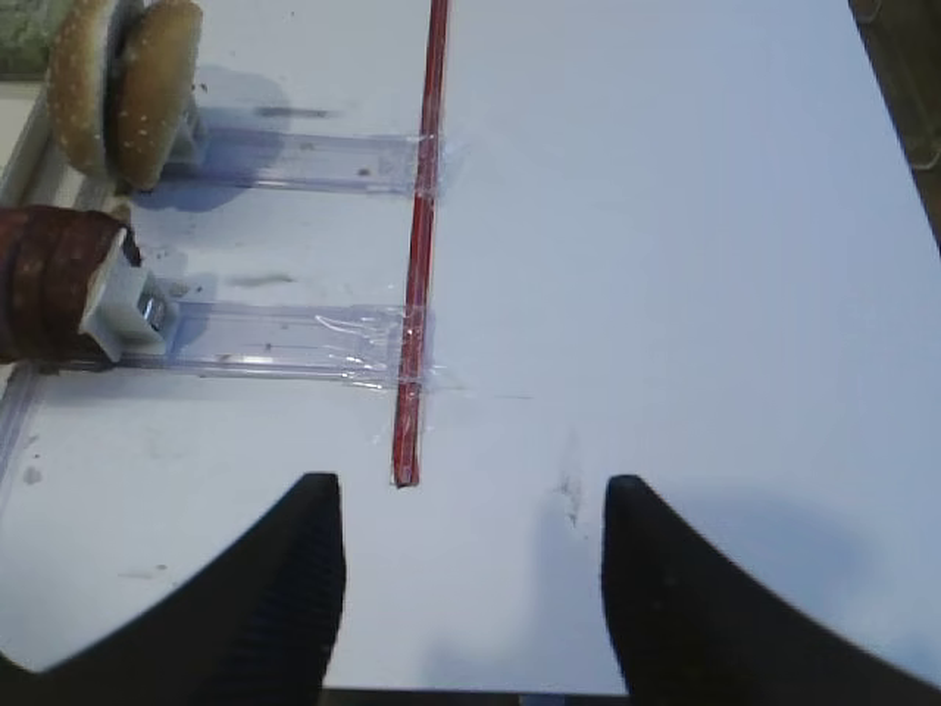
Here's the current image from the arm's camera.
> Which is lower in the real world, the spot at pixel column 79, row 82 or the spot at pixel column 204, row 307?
the spot at pixel column 204, row 307
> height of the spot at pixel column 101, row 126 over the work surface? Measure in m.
0.067 m
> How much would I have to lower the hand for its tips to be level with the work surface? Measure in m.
0.175 m
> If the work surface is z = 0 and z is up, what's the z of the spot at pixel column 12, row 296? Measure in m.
0.055 m
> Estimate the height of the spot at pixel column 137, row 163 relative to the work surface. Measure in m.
0.049 m
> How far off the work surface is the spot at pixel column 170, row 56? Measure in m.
0.080 m
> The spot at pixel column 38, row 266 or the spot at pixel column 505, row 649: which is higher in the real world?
the spot at pixel column 38, row 266
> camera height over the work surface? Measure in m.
0.296 m
